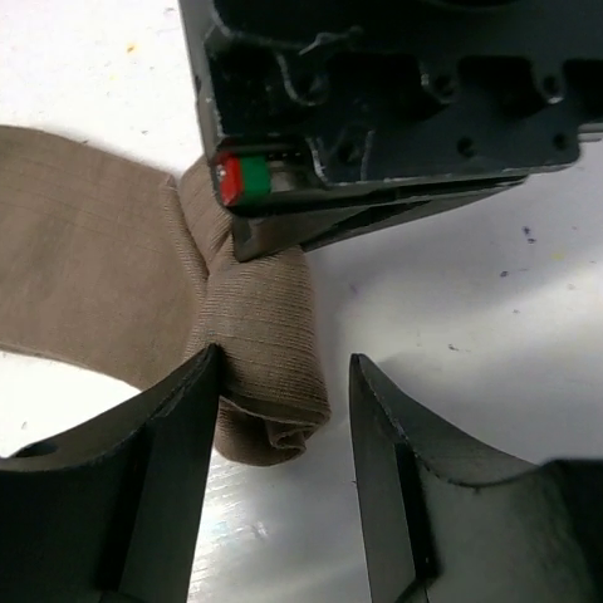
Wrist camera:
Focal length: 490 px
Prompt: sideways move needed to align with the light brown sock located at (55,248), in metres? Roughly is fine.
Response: 0.09 left

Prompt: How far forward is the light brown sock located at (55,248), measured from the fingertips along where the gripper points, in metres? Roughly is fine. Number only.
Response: 0.05

